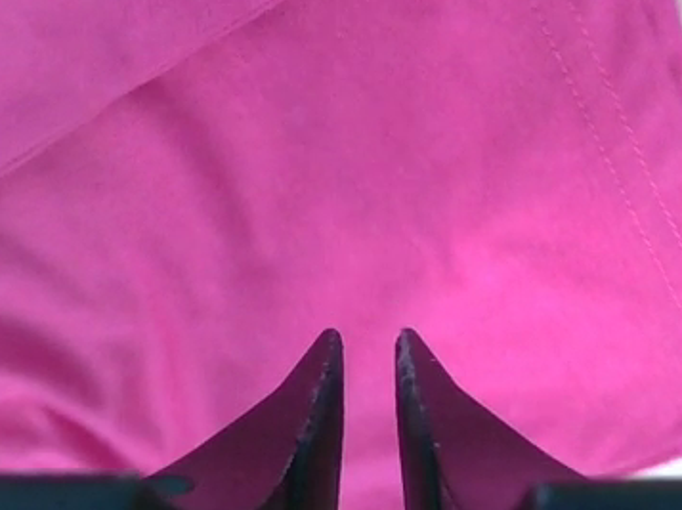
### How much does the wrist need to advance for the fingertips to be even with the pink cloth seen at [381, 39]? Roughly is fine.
Approx. 6cm.

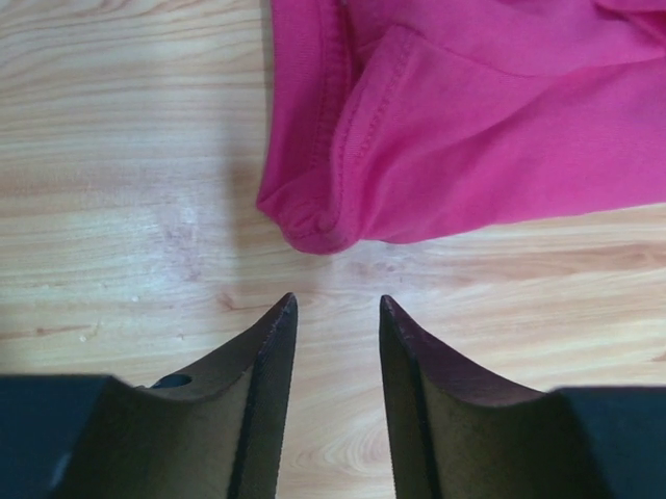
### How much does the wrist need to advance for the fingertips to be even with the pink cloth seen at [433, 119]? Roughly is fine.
Approx. 5cm.

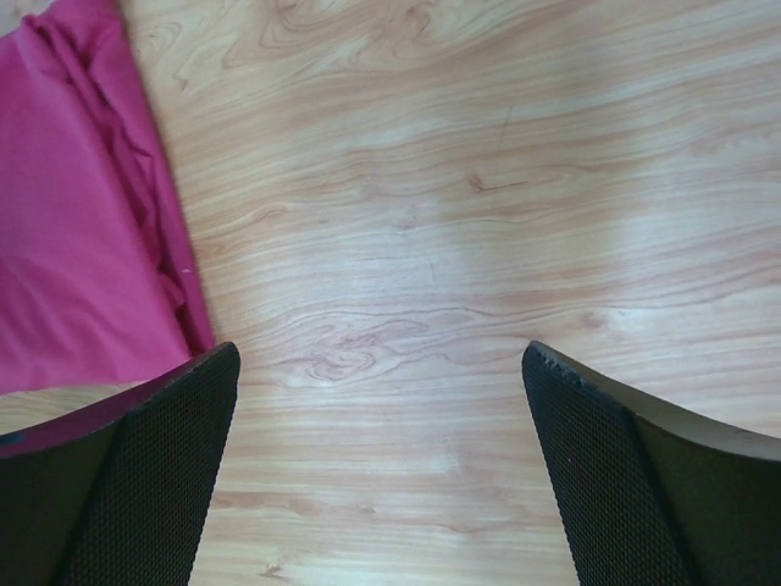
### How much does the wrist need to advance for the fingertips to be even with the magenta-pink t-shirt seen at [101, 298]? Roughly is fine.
Approx. 10cm.

